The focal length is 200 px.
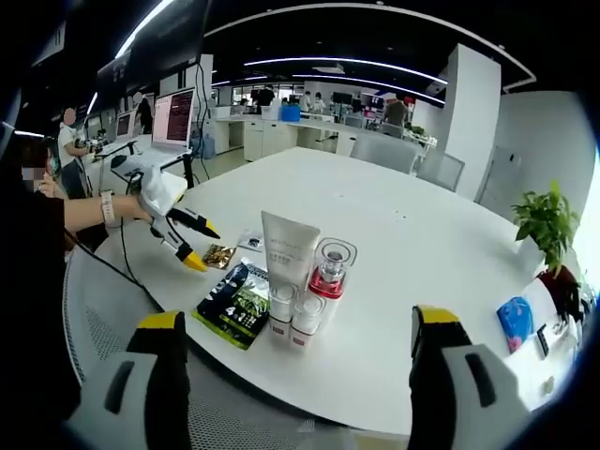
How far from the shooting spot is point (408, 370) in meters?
0.199

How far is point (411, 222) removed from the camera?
549 mm

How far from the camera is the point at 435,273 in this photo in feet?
1.214

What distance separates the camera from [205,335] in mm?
239

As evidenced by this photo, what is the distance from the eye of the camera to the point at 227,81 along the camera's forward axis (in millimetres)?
4513

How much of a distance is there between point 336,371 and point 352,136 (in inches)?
96.41

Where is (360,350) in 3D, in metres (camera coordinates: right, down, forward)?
(0.092, 0.185, 0.238)

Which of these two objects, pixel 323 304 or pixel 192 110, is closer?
pixel 323 304

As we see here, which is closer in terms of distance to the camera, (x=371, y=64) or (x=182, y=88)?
(x=182, y=88)

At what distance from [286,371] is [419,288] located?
0.988 ft

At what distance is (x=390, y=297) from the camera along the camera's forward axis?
1.052 feet

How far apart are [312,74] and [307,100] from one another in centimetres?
121.4

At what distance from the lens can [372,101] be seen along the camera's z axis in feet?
12.919

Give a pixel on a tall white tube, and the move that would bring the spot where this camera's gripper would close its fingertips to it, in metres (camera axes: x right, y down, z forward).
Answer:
[286,255], offset (-0.023, -0.025, 0.064)

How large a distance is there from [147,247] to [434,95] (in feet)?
20.072

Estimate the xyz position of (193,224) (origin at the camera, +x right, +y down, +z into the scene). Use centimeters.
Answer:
(-20.8, 0.0, 35.4)

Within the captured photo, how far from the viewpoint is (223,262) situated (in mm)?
371
